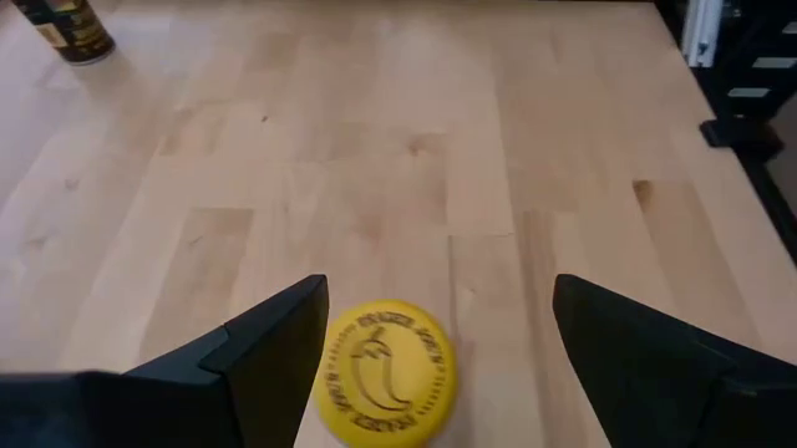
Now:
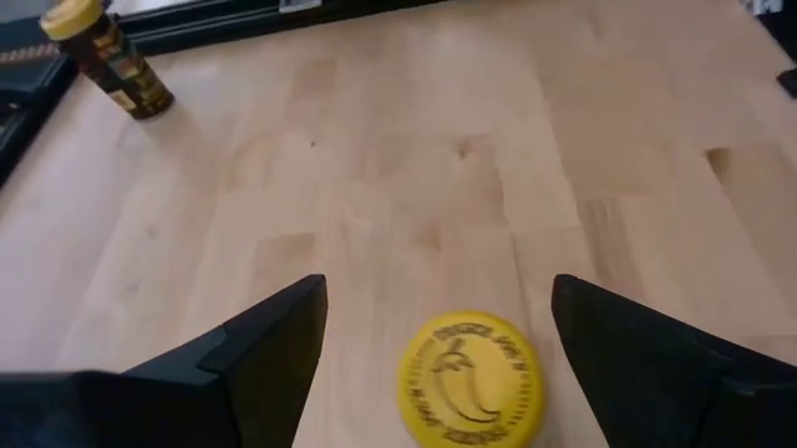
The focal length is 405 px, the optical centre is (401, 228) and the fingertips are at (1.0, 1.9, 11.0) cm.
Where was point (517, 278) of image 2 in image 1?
[449, 275]
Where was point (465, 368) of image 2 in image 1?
[383, 356]
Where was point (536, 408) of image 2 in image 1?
[445, 401]
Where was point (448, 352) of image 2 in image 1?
[369, 339]
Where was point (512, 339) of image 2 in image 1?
[431, 332]
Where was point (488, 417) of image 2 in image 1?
[399, 406]
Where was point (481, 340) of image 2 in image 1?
[402, 330]
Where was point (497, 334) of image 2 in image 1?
[418, 325]
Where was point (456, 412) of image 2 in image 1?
[368, 399]
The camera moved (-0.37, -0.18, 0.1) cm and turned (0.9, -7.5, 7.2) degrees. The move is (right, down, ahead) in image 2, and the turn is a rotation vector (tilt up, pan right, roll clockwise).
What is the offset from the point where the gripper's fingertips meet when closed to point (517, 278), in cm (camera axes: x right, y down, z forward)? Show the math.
In image 1: (449, 275)
Lens distortion: small
Corrected for the turn = (449, 275) rotated by (-0.9, 7.5, -7.2) degrees = (510, 273)
Disparity in x = 510 - 517 = -7 px, too small to triangulate
Estimated depth ≈ 25.7 cm
Right of the camera = (x - centre x) × depth / focal length = (517 - 401) × 25.7 / 405 = 7.4 cm
Down from the camera = (y - centre y) × depth / focal length = (278 - 228) × 25.7 / 405 = 3.2 cm
Offset = (right, down, depth) - fingertips = (7.4, 3.2, 25.7) - (1.0, 1.9, 11.0) = (6.4, 1.3, 14.7) cm
Between the fingers? no
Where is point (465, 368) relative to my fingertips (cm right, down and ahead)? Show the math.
In image 1: (383, 356)
Lens distortion: small
Corrected for the turn = (383, 356) rotated by (-0.9, 7.5, -7.2) degrees = (453, 362)
Disparity in x = 453 - 465 = -12 px
Pixels from centre = 453 - 401 = 52 px
Depth = (focal length × move right - pixels from centre × move ahead) / disparity = (405 × (-0.37) - 52 × 0.1) / (-12) = (-149.85 - 5.2) / (-12) = -155.05 / (-12) = 12.9 cm
Right of the camera = (x - centre x) × depth / focal length = (465 - 401) × 12.9 / 405 = 2.0 cm
Down from the camera = (y - centre y) × depth / focal length = (368 - 228) × 12.9 / 405 = 4.5 cm
Offset = (right, down, depth) - fingertips = (2.0, 4.5, 12.9) - (1.0, 1.9, 11.0) = (1.0, 2.6, 1.9) cm
Between the fingers? no
